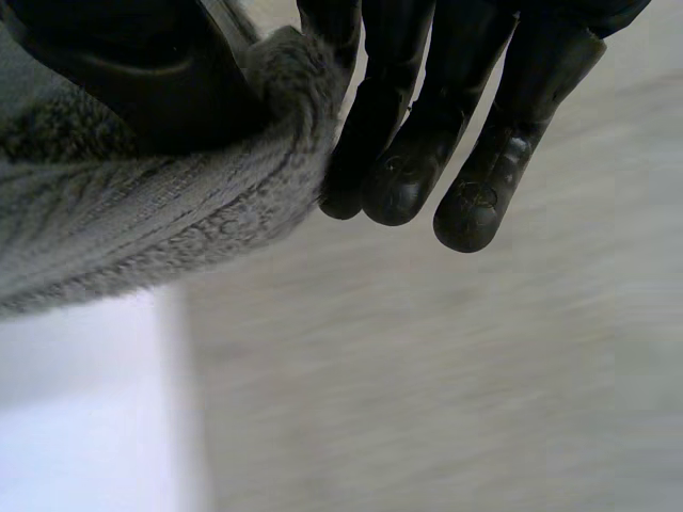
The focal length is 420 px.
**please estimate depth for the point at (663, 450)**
About 18.3 inches.

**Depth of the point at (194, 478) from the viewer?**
About 21.4 inches.

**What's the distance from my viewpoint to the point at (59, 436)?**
About 14.7 inches.

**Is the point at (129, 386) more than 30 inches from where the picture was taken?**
Nope.

